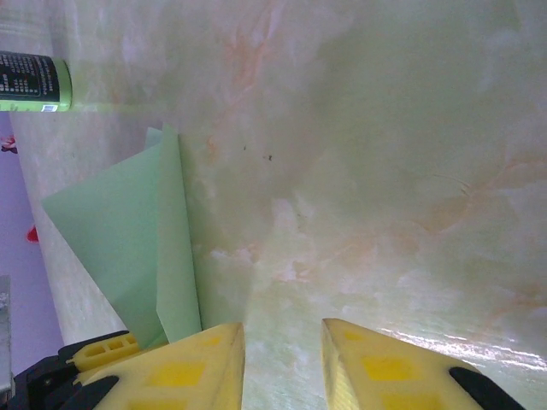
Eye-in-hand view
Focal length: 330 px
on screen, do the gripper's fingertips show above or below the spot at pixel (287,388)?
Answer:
Above
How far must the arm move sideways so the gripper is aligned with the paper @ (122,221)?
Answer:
Left: 8.8 cm
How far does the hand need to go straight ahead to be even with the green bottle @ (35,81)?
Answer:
23.8 cm
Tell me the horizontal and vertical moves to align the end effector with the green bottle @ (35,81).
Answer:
Left: 21.3 cm, up: 5.0 cm
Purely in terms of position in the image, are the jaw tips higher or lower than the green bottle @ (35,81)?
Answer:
Lower
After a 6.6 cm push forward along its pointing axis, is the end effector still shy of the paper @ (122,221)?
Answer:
Yes
